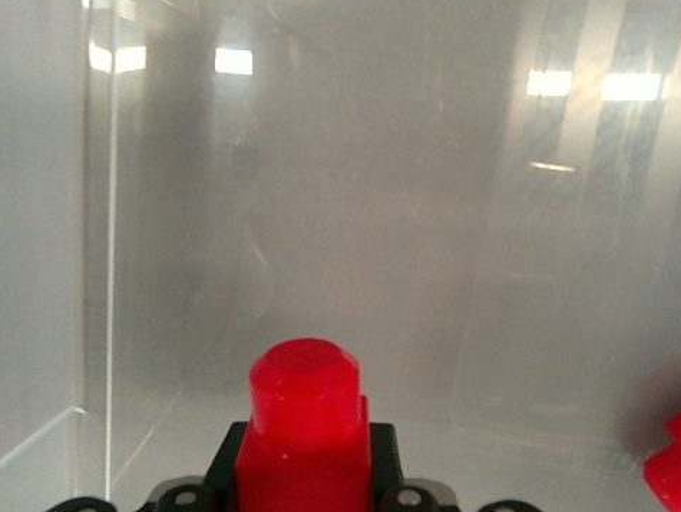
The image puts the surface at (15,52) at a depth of 0.191 m.
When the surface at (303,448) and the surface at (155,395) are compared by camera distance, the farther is the surface at (155,395).
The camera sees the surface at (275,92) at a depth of 0.211 m.
